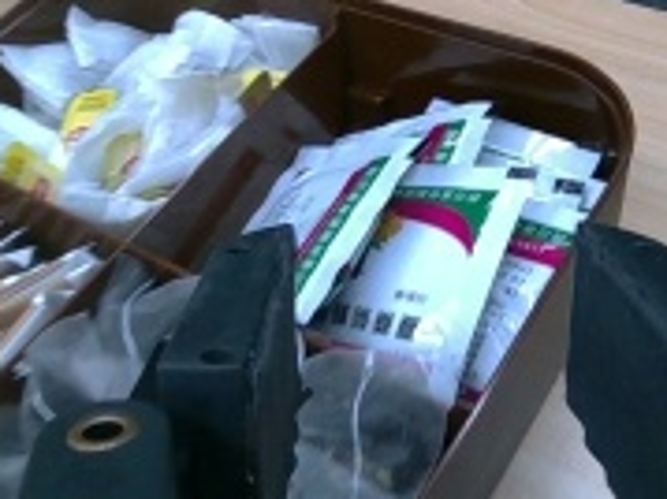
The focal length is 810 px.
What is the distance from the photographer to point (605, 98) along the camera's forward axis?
0.252 metres

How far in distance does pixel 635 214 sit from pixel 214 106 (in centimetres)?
16.1

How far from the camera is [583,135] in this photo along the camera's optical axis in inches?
10.72

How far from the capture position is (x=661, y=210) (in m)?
0.294

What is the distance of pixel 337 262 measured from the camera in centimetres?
23.4

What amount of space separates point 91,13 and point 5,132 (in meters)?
0.078

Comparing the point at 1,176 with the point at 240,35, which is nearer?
the point at 1,176

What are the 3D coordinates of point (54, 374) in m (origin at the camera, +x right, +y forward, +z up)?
(-0.077, 0.228, -0.034)

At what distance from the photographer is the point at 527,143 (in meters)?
0.278

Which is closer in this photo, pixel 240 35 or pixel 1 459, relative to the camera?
pixel 1 459

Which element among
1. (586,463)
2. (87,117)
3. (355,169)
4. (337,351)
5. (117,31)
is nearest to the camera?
(337,351)

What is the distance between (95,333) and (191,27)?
0.156 m

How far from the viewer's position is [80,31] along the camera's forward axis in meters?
0.344

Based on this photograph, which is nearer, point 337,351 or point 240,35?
point 337,351

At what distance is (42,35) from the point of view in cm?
34.3

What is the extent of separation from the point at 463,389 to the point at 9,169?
0.189 meters

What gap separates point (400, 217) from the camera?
0.841 feet

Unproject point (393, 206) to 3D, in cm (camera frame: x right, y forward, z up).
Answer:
(2.0, 26.1, 1.4)

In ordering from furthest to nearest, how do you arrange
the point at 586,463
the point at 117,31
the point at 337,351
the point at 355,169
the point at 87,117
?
the point at 117,31 > the point at 87,117 > the point at 355,169 > the point at 586,463 > the point at 337,351

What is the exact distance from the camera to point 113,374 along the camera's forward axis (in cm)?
22.5

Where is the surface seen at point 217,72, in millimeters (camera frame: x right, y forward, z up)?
(-45, 319, 70)

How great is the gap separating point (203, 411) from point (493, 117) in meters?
0.225

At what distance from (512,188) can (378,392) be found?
0.077 meters
